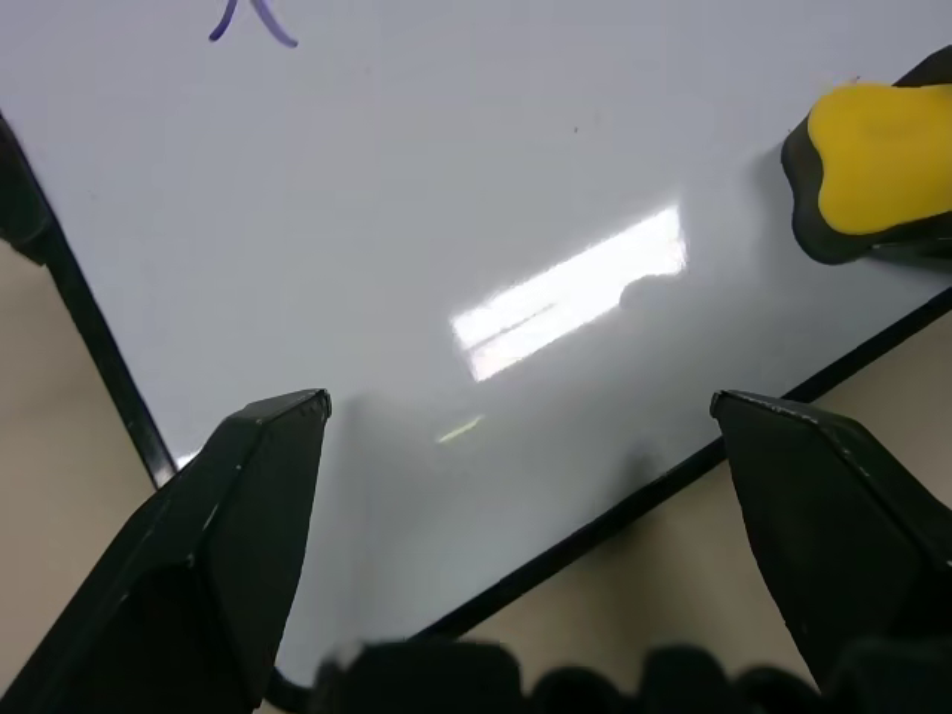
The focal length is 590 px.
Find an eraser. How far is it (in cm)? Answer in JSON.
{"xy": [879, 155], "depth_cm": 11.6}
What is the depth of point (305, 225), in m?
0.13
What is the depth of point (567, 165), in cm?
13.5
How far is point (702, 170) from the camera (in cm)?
13.5
